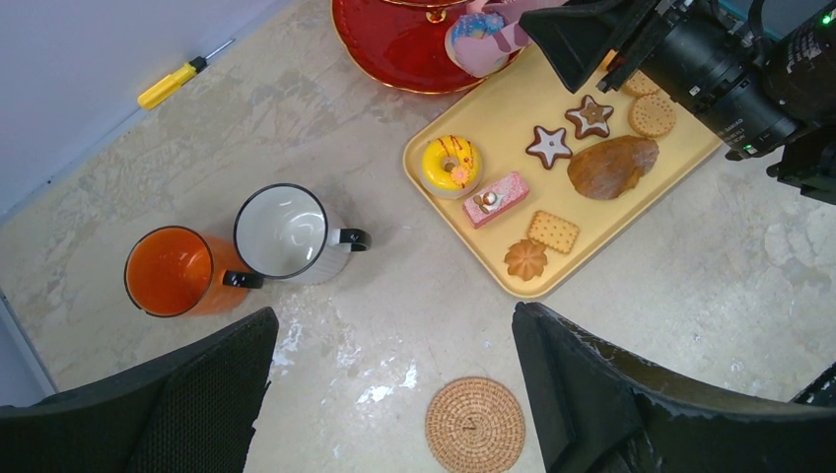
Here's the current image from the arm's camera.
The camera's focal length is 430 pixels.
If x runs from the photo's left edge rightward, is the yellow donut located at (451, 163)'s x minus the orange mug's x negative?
no

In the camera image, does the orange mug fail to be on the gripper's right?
yes

